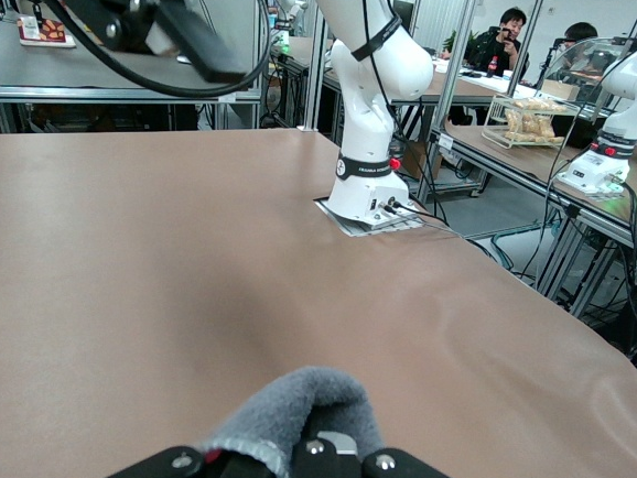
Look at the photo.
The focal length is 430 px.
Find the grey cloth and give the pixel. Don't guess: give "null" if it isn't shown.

x=303, y=403

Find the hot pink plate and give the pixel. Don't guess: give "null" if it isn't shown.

null

